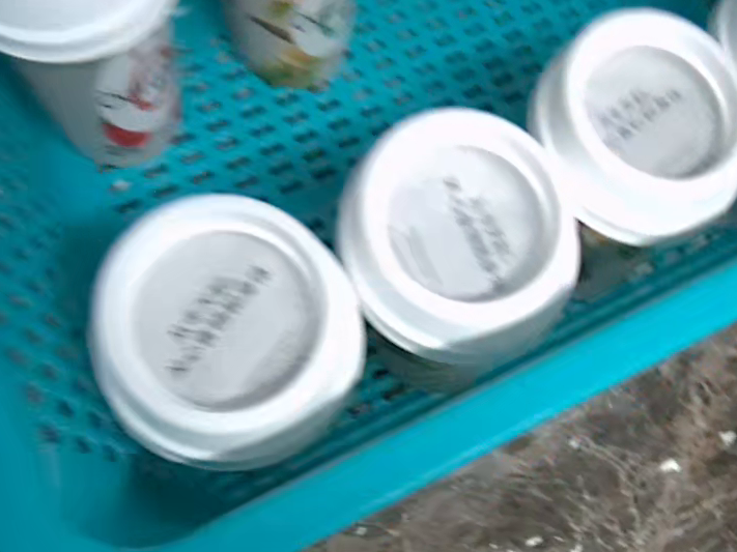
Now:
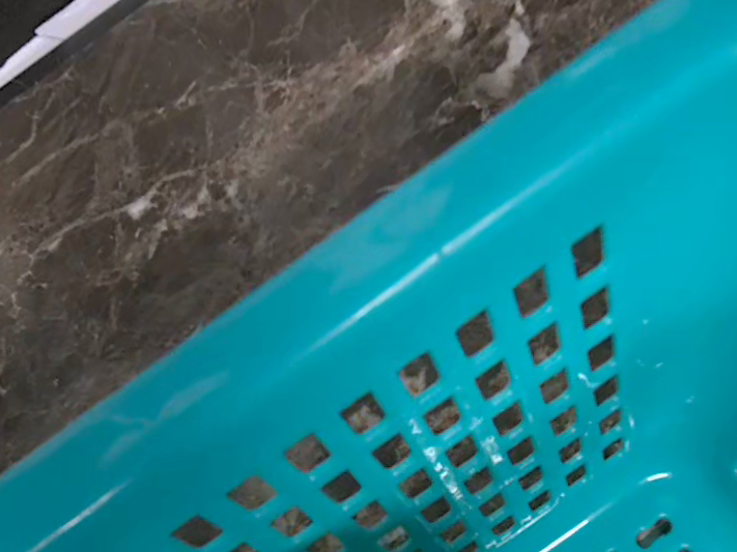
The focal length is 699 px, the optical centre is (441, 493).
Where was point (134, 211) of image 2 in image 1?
out of view
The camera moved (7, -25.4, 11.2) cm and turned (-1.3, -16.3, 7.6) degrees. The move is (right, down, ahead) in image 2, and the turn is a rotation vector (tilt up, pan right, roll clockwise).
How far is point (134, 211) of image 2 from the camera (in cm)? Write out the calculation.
Match in image 1: out of view, so can't triangulate
Depth ≈ 23.1 cm
